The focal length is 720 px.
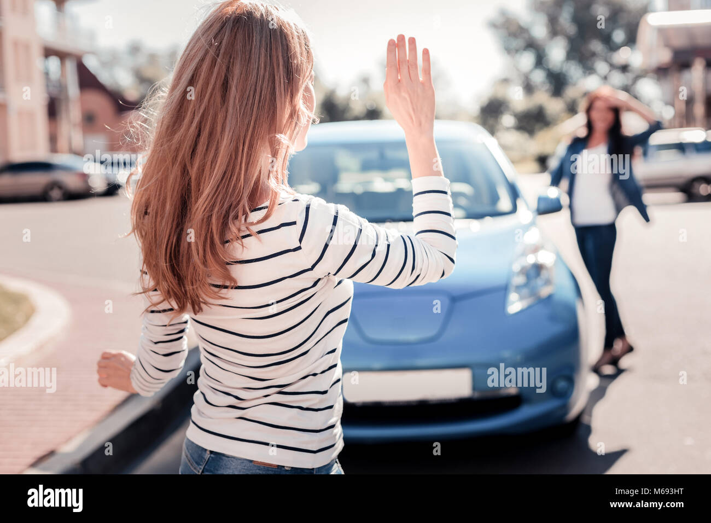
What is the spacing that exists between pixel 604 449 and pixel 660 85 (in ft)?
114

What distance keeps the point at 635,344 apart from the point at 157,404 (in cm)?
337

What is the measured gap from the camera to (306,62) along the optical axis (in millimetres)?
1381

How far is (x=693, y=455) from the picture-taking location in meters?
3.28

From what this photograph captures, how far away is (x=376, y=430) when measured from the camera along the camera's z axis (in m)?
3.04

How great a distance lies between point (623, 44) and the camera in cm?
5791

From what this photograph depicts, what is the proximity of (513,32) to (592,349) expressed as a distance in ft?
191

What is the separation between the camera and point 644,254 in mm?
9430

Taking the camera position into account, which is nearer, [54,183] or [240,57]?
[240,57]

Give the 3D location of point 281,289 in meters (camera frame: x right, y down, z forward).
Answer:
(-0.14, 0.05, 1.34)

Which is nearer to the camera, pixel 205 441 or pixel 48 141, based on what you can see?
pixel 205 441

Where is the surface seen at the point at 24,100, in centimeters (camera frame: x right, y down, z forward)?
(-1399, -681, 3041)

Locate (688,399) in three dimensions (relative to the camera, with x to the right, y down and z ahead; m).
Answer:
(1.86, 0.77, 4.02)

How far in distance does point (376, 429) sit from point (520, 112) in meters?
46.4

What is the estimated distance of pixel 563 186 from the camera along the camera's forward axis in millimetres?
5414

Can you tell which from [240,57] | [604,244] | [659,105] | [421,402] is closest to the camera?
[240,57]

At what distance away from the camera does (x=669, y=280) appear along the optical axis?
760 centimetres

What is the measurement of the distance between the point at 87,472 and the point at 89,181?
2021 cm

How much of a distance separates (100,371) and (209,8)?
0.83m

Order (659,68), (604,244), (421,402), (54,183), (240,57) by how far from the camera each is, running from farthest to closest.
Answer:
(659,68), (54,183), (604,244), (421,402), (240,57)

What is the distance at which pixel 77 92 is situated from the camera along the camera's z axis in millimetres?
43344

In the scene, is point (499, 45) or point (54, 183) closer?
point (54, 183)
